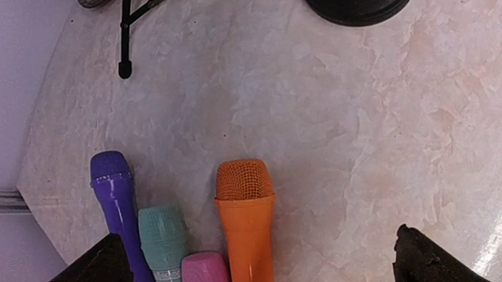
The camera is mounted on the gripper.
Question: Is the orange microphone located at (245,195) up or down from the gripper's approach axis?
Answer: down

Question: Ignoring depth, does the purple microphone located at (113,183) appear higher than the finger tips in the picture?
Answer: yes

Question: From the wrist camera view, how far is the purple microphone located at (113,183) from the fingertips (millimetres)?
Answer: 259 mm

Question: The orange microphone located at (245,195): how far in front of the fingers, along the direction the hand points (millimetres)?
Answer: 110 mm

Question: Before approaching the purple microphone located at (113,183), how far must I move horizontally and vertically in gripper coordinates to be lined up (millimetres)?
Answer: 150 mm to the left, 129 mm down

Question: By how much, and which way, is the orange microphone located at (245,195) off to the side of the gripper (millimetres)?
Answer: 10 mm to the left

